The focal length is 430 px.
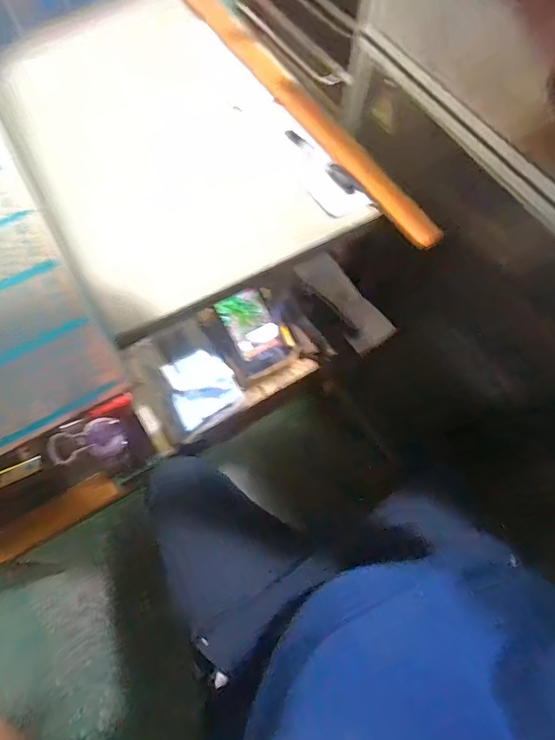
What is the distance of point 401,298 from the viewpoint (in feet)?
2.395

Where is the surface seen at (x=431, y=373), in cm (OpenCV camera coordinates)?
(26.4, 0.6, 73.6)

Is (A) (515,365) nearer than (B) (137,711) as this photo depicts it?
Yes

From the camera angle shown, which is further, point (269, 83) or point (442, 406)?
point (442, 406)

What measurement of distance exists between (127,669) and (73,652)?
0.452 ft

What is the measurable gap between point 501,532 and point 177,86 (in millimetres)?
858

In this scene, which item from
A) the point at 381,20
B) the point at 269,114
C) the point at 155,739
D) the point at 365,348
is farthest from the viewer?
the point at 155,739

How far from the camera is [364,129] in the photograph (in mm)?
605

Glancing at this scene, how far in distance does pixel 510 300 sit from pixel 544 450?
0.724 feet

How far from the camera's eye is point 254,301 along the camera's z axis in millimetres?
671

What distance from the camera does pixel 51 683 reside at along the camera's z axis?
96.4 cm

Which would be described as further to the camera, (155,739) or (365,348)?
(155,739)

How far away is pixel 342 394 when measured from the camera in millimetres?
1072

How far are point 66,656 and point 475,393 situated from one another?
107.9cm

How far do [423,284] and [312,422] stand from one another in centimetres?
54.2

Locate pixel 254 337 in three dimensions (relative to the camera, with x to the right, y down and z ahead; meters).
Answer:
(-0.037, -0.052, 0.679)

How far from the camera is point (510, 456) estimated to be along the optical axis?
2.173 ft

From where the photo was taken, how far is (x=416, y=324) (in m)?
0.730

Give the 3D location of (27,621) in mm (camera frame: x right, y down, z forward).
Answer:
(-588, 589, 984)

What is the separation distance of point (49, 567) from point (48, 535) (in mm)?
74

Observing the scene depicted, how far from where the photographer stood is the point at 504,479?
2.233 feet

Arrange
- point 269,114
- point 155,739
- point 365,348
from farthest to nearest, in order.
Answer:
1. point 155,739
2. point 365,348
3. point 269,114

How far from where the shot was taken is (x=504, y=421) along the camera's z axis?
0.655 metres
